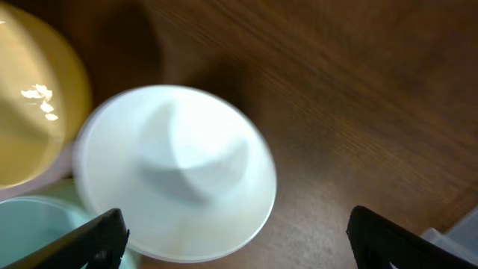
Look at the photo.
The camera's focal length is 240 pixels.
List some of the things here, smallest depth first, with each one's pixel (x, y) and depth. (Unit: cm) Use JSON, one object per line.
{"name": "yellow cup", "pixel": [45, 93], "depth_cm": 18.1}
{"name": "white bowl", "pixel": [190, 177], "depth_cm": 19.7}

